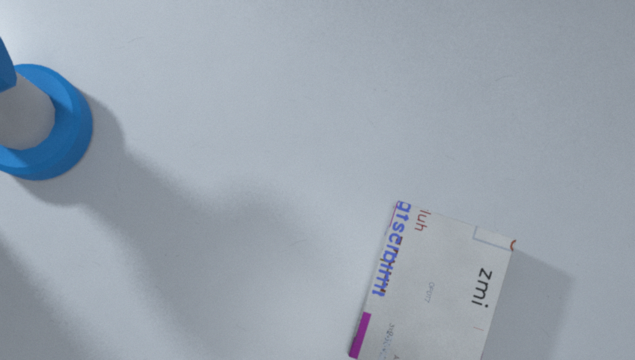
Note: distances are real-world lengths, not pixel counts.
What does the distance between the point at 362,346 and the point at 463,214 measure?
0.118m

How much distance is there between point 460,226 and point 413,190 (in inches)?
2.02

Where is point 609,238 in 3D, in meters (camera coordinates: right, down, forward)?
(0.200, 0.040, 0.530)

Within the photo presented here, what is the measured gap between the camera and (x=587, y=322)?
1.713ft

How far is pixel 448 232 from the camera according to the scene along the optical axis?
49.5 cm

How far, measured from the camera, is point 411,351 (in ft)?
1.590

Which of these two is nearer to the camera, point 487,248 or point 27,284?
point 487,248

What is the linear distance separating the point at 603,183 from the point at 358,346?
20.7cm

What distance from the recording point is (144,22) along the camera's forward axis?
1.815 feet

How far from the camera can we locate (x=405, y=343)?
0.485 meters

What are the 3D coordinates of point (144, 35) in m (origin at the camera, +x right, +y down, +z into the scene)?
(-0.123, -0.102, 0.552)

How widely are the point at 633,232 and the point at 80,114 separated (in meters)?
0.381

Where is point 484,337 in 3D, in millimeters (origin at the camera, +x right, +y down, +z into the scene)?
(104, 98, 486)

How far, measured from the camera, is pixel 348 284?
0.526 m

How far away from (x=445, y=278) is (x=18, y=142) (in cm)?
28.2

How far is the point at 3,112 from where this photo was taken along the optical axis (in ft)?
1.430

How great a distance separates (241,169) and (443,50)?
166 mm

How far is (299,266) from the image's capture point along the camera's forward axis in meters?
0.528

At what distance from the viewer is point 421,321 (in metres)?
0.487

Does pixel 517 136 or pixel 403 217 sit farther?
pixel 517 136
